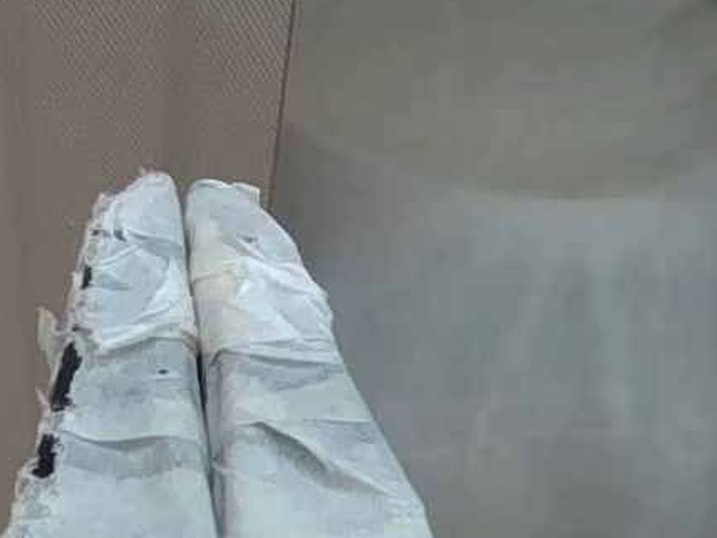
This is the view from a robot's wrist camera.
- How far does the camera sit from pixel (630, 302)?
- 45.7 centimeters
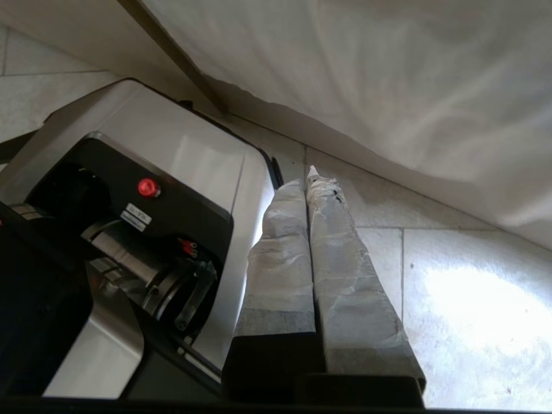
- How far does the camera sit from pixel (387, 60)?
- 27.3 centimeters
